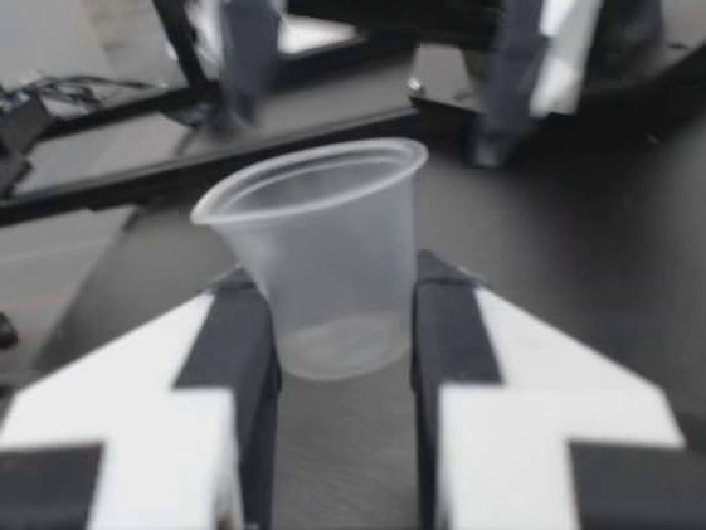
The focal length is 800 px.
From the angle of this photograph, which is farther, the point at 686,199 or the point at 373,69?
the point at 373,69

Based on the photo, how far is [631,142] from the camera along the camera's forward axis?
1.537 ft

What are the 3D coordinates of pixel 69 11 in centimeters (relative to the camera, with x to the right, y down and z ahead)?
(-133.5, -119.5, 377.1)

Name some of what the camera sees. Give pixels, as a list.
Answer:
- cup [321, 251]

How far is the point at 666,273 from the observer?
36.0 cm

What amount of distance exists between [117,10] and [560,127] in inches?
217.73

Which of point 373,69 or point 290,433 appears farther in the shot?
point 373,69

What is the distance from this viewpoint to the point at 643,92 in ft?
1.568

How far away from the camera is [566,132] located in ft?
1.653

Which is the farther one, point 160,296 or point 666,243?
point 160,296

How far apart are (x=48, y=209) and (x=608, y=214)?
18.66 inches

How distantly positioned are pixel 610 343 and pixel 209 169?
0.377m

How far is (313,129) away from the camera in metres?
0.595

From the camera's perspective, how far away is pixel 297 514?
11.97 inches

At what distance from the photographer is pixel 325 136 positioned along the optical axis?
0.583m

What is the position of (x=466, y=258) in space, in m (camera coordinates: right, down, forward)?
(0.059, -0.003, 0.418)

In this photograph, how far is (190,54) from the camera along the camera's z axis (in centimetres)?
77.4

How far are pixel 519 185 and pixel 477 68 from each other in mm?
111
